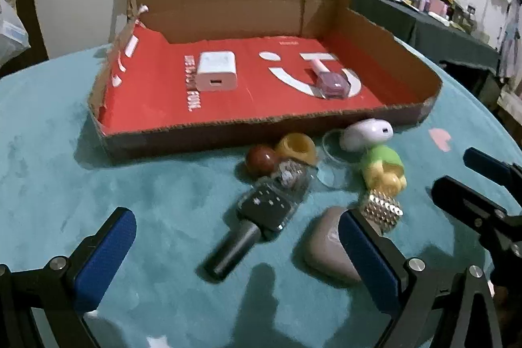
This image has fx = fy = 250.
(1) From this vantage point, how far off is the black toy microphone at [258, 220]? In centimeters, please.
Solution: 15 centimeters
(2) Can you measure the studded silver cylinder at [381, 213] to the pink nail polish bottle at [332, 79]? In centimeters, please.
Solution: 18 centimeters
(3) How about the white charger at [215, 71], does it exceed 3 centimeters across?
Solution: yes
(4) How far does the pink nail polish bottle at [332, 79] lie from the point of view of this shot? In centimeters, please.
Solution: 27 centimeters
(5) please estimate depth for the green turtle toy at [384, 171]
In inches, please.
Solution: 7 inches
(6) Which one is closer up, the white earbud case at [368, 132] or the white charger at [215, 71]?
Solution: the white earbud case
